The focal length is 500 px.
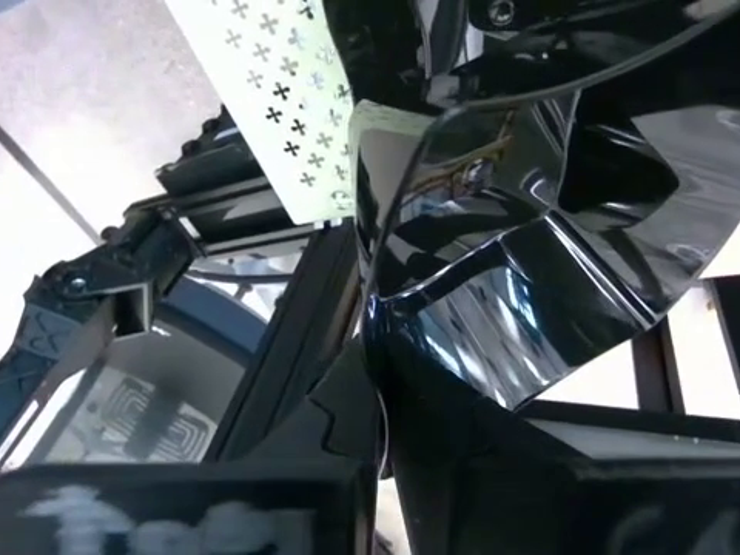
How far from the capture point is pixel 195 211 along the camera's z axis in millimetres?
467

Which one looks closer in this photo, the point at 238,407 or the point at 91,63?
the point at 238,407

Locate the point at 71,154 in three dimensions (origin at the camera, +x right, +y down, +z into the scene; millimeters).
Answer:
(-1055, -433, 1710)

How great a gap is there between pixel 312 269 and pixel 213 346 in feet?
3.607

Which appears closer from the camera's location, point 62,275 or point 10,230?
point 62,275

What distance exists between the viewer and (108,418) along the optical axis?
63.62 inches

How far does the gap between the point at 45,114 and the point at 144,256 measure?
5.086 ft

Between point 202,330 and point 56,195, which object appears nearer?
point 202,330

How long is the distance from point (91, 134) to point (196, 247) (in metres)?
1.426

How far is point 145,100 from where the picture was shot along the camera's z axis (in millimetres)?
1478

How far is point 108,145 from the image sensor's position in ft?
5.372

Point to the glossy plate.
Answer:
(548, 232)

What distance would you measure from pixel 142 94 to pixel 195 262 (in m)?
1.204

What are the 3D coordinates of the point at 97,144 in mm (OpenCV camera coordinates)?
(-922, -452, 1646)

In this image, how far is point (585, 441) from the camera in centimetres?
48.6

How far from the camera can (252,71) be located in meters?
0.191

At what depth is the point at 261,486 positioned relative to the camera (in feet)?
0.112

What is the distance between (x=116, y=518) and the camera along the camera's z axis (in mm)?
33
